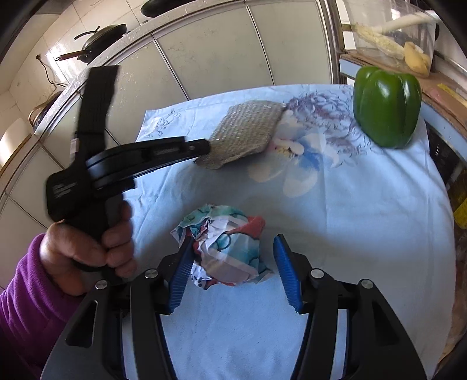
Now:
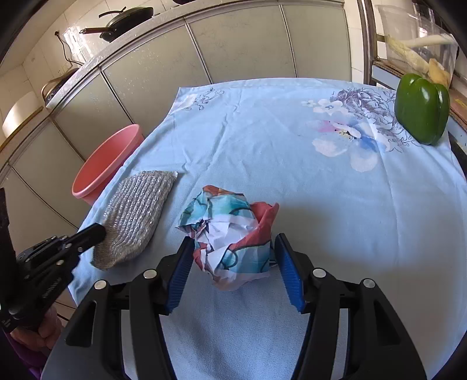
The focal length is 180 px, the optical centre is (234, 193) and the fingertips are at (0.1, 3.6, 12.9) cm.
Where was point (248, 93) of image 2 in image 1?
[200, 114]
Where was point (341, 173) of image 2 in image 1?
[272, 200]
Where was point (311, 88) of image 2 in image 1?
[261, 100]
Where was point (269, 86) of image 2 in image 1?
[220, 103]
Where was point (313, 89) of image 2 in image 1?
[262, 100]
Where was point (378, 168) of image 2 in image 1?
[315, 190]
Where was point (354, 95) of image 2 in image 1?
[307, 100]
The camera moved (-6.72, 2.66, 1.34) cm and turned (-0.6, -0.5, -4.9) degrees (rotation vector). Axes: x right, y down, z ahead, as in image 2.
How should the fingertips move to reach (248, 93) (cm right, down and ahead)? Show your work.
Match in image 1: (200, 114)
Lens distortion: too large to triangulate
Depth by eye ≈ 27.4 cm
Right of the camera ≈ 2.4 cm
Down from the camera ≈ -17.0 cm
Offset = (right, down, depth) - fingertips = (2.4, -17.0, 27.4) - (0.1, 3.6, 12.9) = (2.3, -20.6, 14.5) cm
Between the fingers? no
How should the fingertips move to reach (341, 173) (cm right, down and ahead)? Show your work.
Match in image 1: (272, 200)
Lens distortion: too large to triangulate
Depth by eye ≈ 14.4 cm
Right of the camera ≈ 9.8 cm
Down from the camera ≈ -1.8 cm
Offset = (right, down, depth) - fingertips = (9.8, -1.8, 14.4) - (0.1, 3.6, 12.9) = (9.7, -5.4, 1.5) cm
Between the fingers? no
